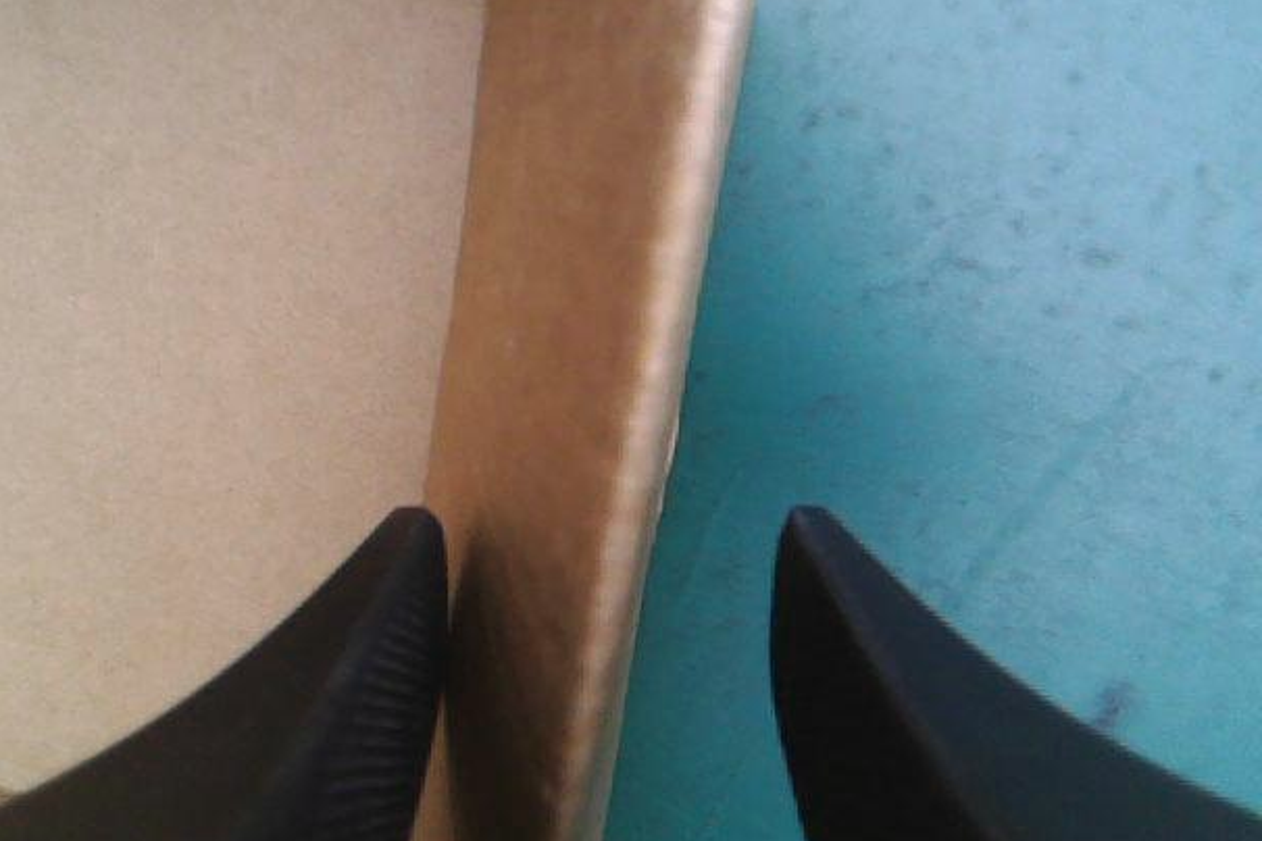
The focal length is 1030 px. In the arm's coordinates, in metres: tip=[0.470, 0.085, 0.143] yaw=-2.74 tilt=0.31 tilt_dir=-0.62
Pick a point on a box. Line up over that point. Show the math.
Box: pixel (325, 157)
Going straight down, the gripper lands at: (604, 581)
Error right in the image ~ -0.061 m
Error up in the image ~ 0.052 m
Image right, in the arm's axes = (cos(yaw), sin(yaw)) = (cos(-2.74), sin(-2.74)) = (-0.920, -0.391)
Image up, in the arm's axes = (-sin(yaw), cos(yaw)) = (0.391, -0.920)
Move = error right * image right + error up * image up = -0.061 * (-0.920, -0.391) + 0.052 * (0.391, -0.920) = (0.076, -0.024) m
Target = tip + move = (0.470, 0.085) + (0.076, -0.024) = (0.546, 0.061) m
Distance to move = sqrt(0.076**2 + (-0.024)**2) = 0.080 m
Lined up already (within 0.02 m)? 0.080 >= 0.02, so no
